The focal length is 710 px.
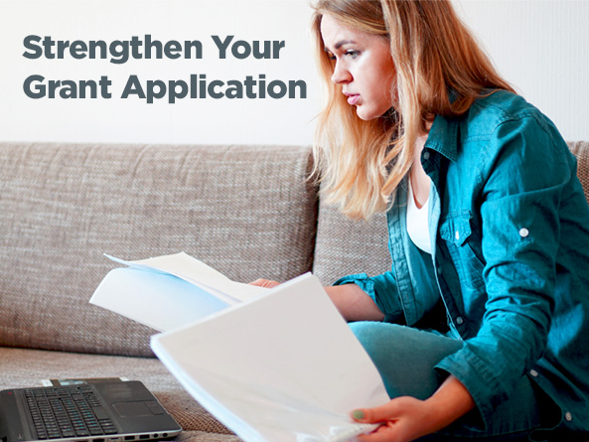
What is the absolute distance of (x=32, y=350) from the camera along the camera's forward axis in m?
1.63

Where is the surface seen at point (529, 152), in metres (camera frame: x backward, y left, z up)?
(-0.87, -0.29, 0.09)

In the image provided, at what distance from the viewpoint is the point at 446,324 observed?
1.19 meters

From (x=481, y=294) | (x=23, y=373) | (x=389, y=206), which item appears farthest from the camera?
(x=23, y=373)

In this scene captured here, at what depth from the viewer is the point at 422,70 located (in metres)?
1.01

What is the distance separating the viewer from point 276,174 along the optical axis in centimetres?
151

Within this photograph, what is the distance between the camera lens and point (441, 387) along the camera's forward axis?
2.53 ft

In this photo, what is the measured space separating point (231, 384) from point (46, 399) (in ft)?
2.12

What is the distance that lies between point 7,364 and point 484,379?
109 centimetres

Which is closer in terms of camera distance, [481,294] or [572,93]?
[481,294]

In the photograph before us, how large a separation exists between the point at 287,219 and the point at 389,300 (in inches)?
13.5

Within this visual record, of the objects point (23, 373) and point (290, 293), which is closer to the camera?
point (290, 293)

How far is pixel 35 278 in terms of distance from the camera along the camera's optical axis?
64.0 inches

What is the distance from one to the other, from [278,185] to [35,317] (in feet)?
2.07

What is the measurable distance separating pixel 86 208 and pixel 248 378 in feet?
3.54

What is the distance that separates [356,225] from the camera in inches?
55.3

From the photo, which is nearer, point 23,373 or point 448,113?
point 448,113

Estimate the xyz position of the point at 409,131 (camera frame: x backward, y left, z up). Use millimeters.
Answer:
(-1037, -169, 131)

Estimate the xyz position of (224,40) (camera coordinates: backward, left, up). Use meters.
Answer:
(-1.79, 0.17, 0.45)

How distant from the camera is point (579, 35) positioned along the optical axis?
149cm

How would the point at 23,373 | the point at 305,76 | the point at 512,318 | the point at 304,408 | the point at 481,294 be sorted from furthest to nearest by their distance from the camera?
the point at 305,76, the point at 23,373, the point at 481,294, the point at 512,318, the point at 304,408

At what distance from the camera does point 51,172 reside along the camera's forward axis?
1665 mm

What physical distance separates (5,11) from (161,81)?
0.50 m
